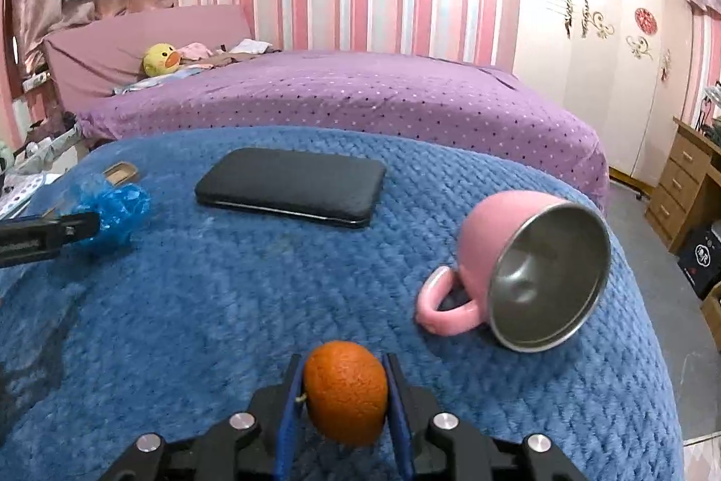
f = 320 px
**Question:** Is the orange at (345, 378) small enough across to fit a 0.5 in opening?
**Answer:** No.

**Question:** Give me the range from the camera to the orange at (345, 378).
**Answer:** 9.5 cm.

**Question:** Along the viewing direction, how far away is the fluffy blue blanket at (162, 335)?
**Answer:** 15.6 cm.

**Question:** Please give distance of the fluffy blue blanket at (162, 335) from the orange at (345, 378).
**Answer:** 11.9 cm.

